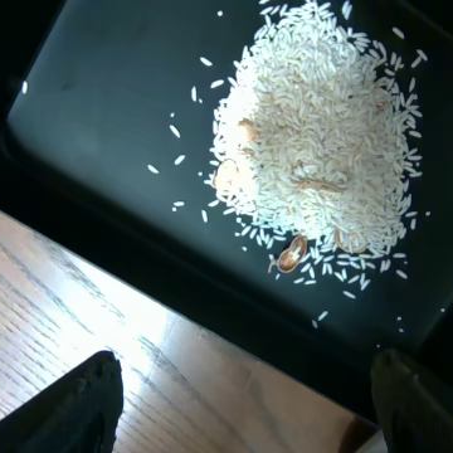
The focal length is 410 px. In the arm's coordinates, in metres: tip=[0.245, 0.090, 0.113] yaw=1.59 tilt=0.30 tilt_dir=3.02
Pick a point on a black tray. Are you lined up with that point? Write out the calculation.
Black tray: at (92, 115)
Spot straight below the gripper: (233, 255)
Error right in the picture ≈ -0.071 m
Error up in the picture ≈ 0.069 m
Picture right, in the arm's axes = (cos(yaw), sin(yaw)) = (cos(1.59), sin(1.59)) = (-0.019, 1.000)
Picture up, in the arm's axes = (-sin(yaw), cos(yaw)) = (-1.000, -0.019)
Move = error right · picture right + error up · picture up = -0.071 · (-0.019, 1.000) + 0.069 · (-1.000, -0.019) = (-0.068, -0.072) m
New position = tip + move = (0.245, 0.090) + (-0.068, -0.072) = (0.177, 0.018) m
Length of the move = √((-0.068)² + (-0.072)²) = 0.099 m
Lined up (within 0.02 m)? 0.099 ≥ 0.02, so no
